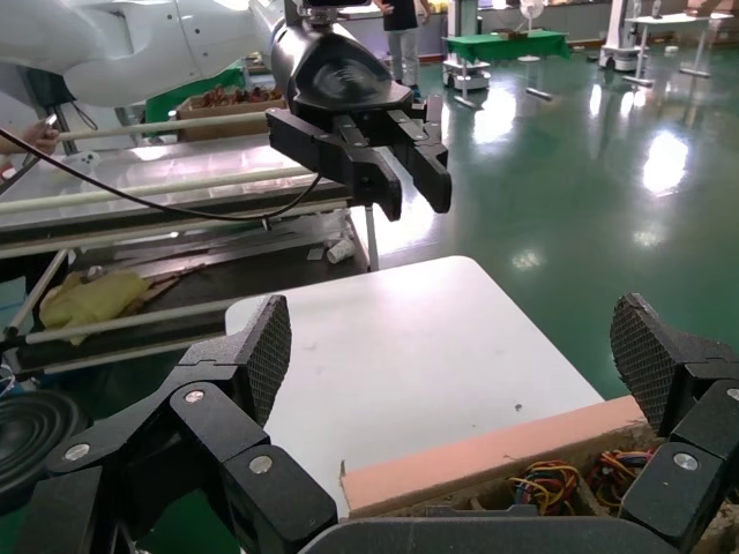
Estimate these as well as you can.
which is deeper the point at [200, 322] or the point at [333, 402]
The point at [200, 322].
Tell me how far into the scene the point at [423, 285] sits, measured from the camera. In inches, please. A rough figure will do.
Around 45 inches.
From where this photo was taken, how far away is the point at [75, 429]? In inches, please. A rough figure will do.
Around 43 inches.
the point at [119, 266] or the point at [550, 376] nearer to camera
The point at [550, 376].
I'm wondering how far the point at [333, 402] is from the point at [423, 285]. In inches, please. A rough figure will do.
Around 15 inches.
In this picture, how far from the camera is the point at [457, 263]? In inches, please. A rough figure will do.
Around 48 inches.
